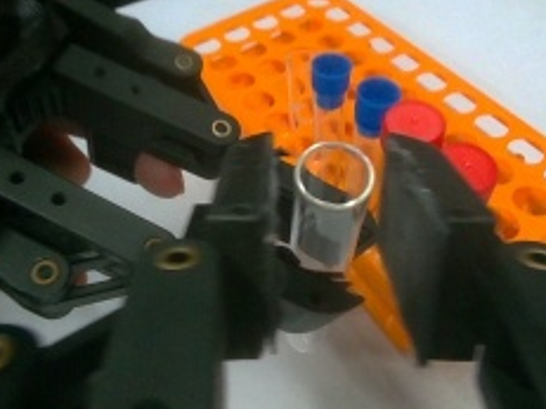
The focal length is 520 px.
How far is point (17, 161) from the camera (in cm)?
11.4
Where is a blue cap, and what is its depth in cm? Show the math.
Position in the image: (377, 93)
Edges: (357, 129), (386, 81)
Span in the image = sqrt((386 - 357)^2 + (129 - 81)^2) = 56 px
Real span: about 2.1 cm
Distance from the camera = focal length * real span / span in the image = 520 * 2.1 / 56 = 19.5 cm
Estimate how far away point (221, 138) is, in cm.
13.4
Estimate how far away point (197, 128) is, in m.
0.133
